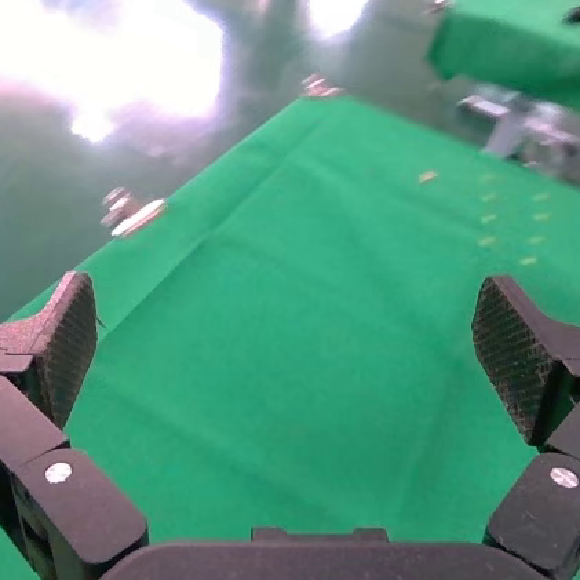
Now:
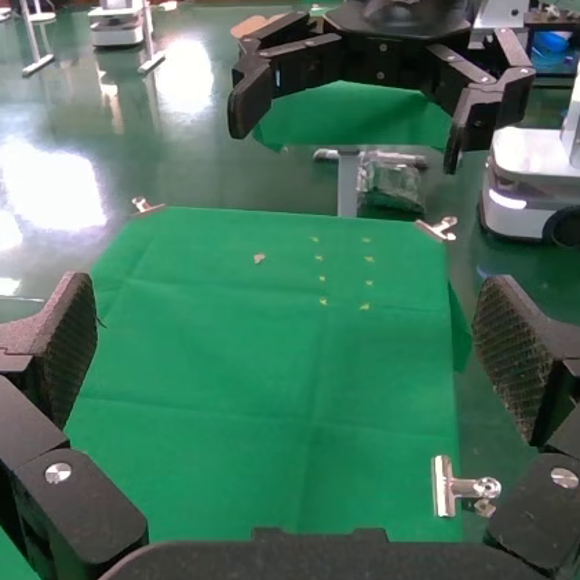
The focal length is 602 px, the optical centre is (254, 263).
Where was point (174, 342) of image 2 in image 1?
[329, 228]
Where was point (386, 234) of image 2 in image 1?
[560, 198]
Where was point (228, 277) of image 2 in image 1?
[391, 185]
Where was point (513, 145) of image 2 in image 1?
out of view
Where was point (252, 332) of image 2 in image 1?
[409, 246]
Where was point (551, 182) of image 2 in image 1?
out of view
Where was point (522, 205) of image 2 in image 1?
out of view
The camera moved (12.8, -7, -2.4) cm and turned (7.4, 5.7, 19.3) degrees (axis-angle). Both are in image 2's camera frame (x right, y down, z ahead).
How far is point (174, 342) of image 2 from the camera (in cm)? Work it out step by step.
Same point in image 1: (329, 228)
Lens distortion: small
With the camera's turn undone = (329, 228) rotated by (-7.4, -5.7, -19.3) degrees = (267, 292)
Disparity in x = 267 − 174 = 93 px
Pixels from centre = 267 − 254 = 13 px
Depth = (focal length × move right − pixels from centre × move ahead) / disparity = (602 × 12.8 − 13 × (-2.4)) / 93 = (7705.6 − (-31.2)) / 93 = 7736.8 / 93 = 83.2 cm
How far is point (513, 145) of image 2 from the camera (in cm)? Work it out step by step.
Same point in image 1: out of view, so can't triangulate
Depth ≈ 200.6 cm
